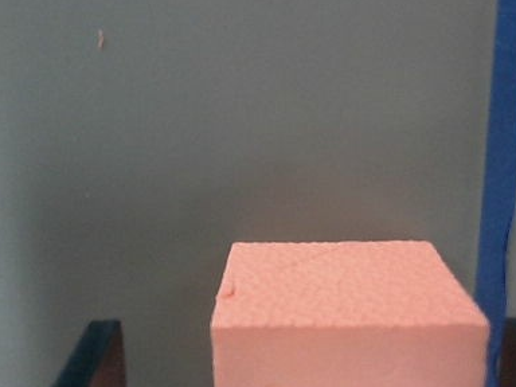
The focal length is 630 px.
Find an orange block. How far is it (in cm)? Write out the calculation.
Position in the image: (351, 344)
Endpoints: (214, 375), (484, 375)
Size in the image = 484 - 214 = 270 px
Real size ≈ 5.7 cm
Depth = focal length · real size / size in the image = 630 · 5.7 / 270 = 13.3 cm
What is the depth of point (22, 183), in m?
0.190
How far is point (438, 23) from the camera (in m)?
0.177
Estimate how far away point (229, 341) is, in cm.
13.5
